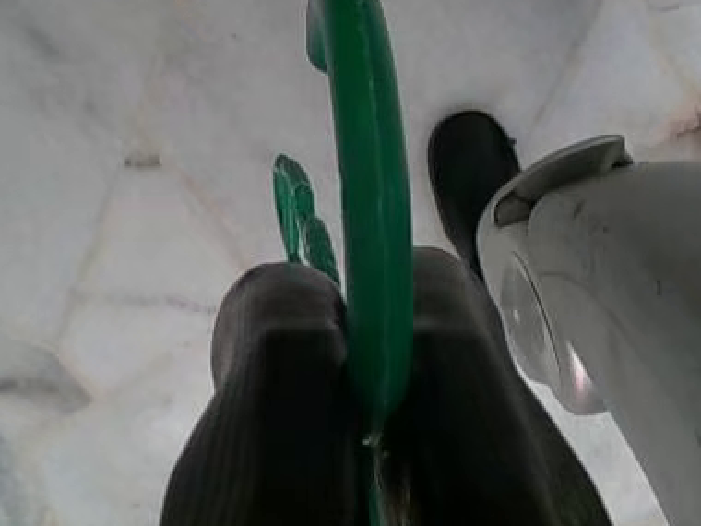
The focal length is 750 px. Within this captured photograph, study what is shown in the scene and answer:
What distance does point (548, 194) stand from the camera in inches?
12.21

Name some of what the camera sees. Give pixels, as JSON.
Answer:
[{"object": "green plastic hanger", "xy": [360, 181]}]

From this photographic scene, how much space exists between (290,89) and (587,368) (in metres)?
0.44

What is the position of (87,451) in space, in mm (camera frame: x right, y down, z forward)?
(-255, 182, 707)

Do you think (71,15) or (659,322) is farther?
(71,15)

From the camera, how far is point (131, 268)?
66.1 centimetres

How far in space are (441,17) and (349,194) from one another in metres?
0.57

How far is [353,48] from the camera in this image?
0.07m

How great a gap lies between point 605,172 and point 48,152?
0.51m

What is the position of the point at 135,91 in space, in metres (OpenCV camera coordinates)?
(-0.184, -0.146, 0.622)

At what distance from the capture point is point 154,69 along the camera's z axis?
617mm

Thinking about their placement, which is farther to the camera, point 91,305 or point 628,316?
point 91,305

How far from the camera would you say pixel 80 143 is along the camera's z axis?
0.64 metres

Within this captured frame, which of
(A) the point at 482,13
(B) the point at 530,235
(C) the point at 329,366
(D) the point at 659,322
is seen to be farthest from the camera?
(A) the point at 482,13

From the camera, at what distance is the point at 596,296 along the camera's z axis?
0.21m

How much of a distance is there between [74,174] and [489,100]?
362 mm

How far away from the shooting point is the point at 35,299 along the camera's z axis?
674 millimetres

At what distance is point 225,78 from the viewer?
615mm
